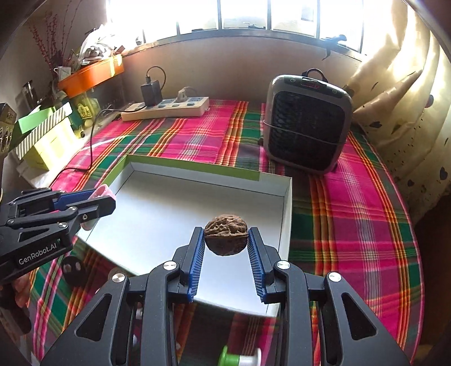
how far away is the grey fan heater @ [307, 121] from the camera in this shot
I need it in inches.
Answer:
Roughly 7.3in
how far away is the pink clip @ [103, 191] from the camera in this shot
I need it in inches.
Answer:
Roughly 5.7in
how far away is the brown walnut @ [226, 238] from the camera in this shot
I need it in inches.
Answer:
Roughly 4.2in
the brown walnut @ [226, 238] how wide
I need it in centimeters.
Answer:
Roughly 2.8cm
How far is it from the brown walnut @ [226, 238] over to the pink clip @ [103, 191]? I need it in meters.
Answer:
Roughly 0.132m
